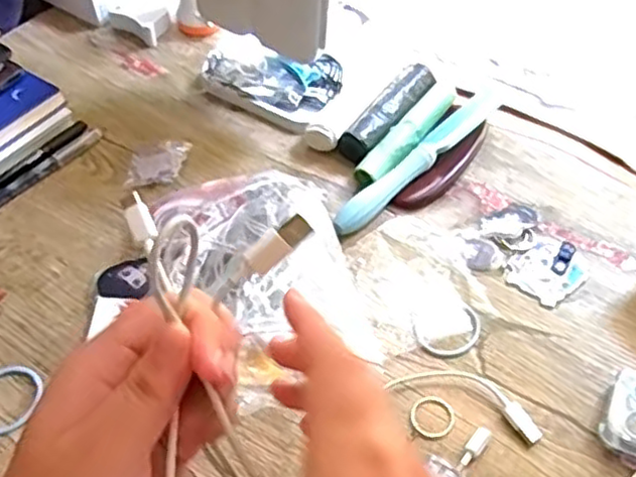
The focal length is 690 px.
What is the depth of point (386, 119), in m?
0.631
